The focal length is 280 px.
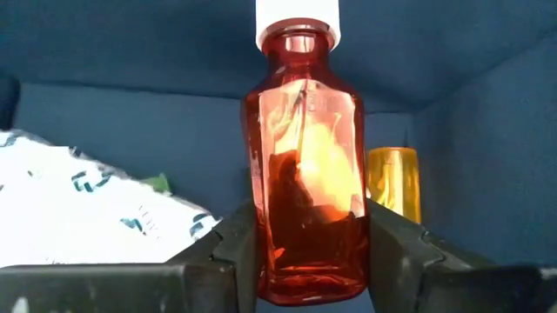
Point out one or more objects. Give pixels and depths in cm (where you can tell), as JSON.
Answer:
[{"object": "orange pill bottle", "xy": [392, 183], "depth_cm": 21.6}, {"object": "white cap", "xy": [296, 13], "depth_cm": 8.2}, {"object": "clear red bottle", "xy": [305, 156]}]

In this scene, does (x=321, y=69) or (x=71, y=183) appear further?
(x=71, y=183)

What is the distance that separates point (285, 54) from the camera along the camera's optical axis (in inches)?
3.30

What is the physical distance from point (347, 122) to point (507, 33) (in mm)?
152

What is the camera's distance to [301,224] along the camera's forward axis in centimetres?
7.7

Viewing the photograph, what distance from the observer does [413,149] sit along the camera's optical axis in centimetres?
24.7

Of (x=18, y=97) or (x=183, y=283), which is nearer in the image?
(x=183, y=283)

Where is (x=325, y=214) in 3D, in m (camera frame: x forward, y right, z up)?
(0.077, 0.013, -0.015)

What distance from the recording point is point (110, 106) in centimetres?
23.3

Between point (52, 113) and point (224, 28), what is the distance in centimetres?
16.1

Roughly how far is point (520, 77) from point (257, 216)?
7.26 inches

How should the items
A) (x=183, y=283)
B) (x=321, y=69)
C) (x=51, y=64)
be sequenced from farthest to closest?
(x=51, y=64), (x=321, y=69), (x=183, y=283)

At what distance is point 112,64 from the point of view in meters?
0.221

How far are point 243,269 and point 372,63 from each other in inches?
7.09

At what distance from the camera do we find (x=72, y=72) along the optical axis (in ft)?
0.741

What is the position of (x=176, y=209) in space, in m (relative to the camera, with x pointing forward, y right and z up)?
(0.156, -0.057, -0.028)

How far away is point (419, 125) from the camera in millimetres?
246

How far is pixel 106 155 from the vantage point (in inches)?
8.90
